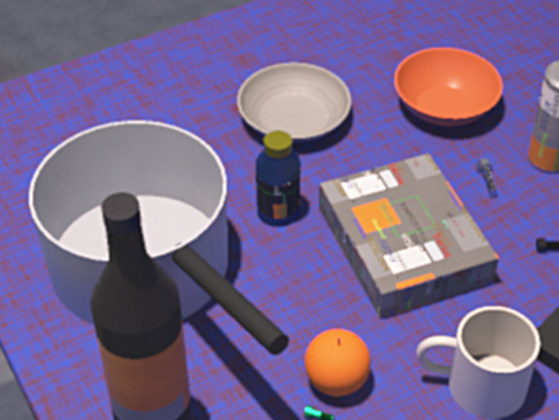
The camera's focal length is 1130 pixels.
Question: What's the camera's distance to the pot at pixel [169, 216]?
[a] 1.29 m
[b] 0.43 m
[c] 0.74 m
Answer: [a] 1.29 m

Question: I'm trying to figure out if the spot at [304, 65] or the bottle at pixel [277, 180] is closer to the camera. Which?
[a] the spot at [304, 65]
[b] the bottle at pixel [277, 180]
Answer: [b] the bottle at pixel [277, 180]

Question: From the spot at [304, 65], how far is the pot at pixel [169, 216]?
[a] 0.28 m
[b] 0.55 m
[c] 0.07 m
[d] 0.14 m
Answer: [a] 0.28 m

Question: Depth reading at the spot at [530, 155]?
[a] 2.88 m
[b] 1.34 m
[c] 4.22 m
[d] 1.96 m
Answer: [b] 1.34 m

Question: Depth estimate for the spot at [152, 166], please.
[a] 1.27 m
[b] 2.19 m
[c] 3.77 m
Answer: [a] 1.27 m

